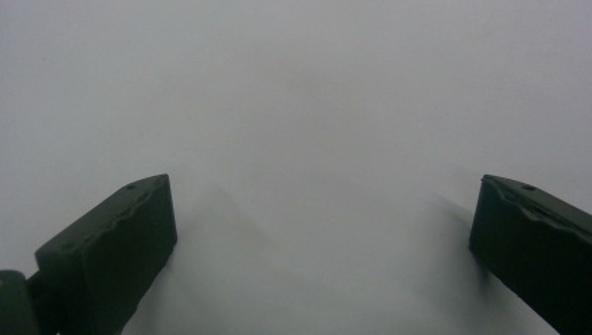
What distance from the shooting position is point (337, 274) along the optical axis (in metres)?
0.090

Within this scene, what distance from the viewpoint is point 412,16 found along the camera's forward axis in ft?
0.467

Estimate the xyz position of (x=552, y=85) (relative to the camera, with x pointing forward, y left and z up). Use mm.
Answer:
(123, -105, 33)

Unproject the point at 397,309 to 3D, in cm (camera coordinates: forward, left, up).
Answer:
(8.6, -2.9, -4.0)

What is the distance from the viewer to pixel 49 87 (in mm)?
121

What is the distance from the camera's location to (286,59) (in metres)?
0.129

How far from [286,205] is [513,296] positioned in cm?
7.1

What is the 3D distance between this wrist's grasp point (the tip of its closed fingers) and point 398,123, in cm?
3.8

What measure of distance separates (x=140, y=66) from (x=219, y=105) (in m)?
0.041

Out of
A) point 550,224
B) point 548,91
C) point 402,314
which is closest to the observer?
point 550,224

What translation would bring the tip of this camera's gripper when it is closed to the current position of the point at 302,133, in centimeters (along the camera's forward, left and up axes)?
(0.0, 0.6, 1.9)

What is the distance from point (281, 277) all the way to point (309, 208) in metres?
0.023

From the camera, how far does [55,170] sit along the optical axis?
0.105 meters

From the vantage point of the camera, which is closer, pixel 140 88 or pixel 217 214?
pixel 217 214

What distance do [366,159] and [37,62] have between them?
142 millimetres

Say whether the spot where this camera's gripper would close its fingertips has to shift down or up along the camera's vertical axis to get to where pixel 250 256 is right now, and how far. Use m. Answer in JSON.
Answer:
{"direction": "down", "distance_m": 0.021}

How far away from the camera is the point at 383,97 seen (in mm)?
120

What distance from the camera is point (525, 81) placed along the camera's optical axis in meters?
0.124

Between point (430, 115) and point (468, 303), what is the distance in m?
0.066

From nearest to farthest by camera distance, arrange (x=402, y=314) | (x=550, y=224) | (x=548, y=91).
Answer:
(x=550, y=224), (x=402, y=314), (x=548, y=91)

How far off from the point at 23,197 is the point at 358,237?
111 millimetres

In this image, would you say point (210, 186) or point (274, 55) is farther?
point (274, 55)

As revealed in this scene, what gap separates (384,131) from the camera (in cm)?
11.3

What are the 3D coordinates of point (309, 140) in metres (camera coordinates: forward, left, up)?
(0.111, -0.005, 0.010)

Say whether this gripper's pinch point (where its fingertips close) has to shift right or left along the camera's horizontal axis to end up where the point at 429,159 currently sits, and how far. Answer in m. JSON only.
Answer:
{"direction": "right", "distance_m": 0.039}

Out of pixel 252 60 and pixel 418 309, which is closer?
pixel 418 309

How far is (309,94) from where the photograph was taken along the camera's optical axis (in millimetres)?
121
